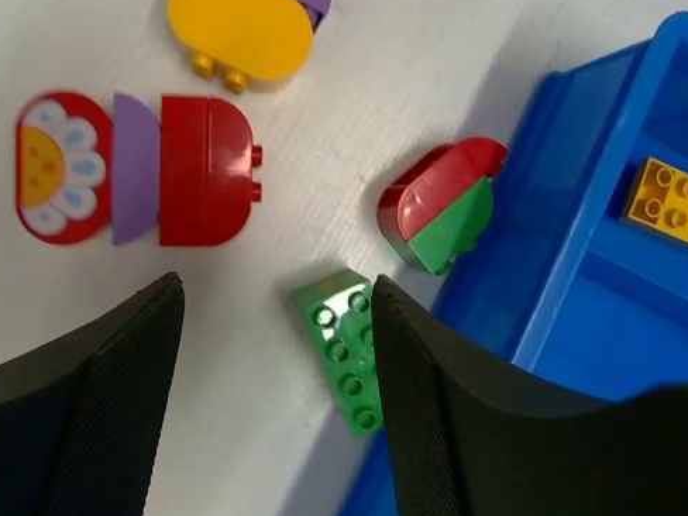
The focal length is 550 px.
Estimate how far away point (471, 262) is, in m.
0.27
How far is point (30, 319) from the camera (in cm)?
25.6
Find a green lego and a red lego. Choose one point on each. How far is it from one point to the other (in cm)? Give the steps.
Green lego: pixel (333, 305), depth ≈ 23.5 cm
Red lego: pixel (210, 157), depth ≈ 23.3 cm
Difference across the image ≈ 8.1 cm
Depth difference = 23.5 − 23.3 = 0.2 cm
Total distance = √(difference across the image² + depth difference²) = √(8.1² + 0.2²) = 8.1 cm
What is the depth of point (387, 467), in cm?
26.0
